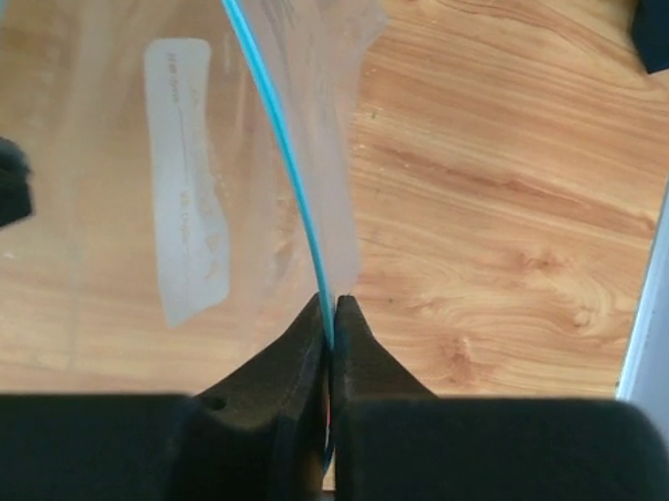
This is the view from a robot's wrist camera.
**Tell me how far into the scene point (350, 64) sits, measured from the camera. Measure in millimetres. Leave out the unit.**
364

**Tell me if point (598, 45) is farther away than point (111, 343).**
yes

**which one is more distant point (47, 220) or point (475, 342)**
point (475, 342)

**I need to know: is point (226, 300) over 300 mm from the camera?**
yes

**please estimate depth for point (369, 101)
Measure in millimetres. Leave out the unit.**
372

**Next, the distance between point (350, 64) and point (598, 45). Measure in millimetres. Leave out the unit.**
207

**Distance from point (47, 220) to point (475, 342)? Measure in millimetres. Leave out the unit.**
316

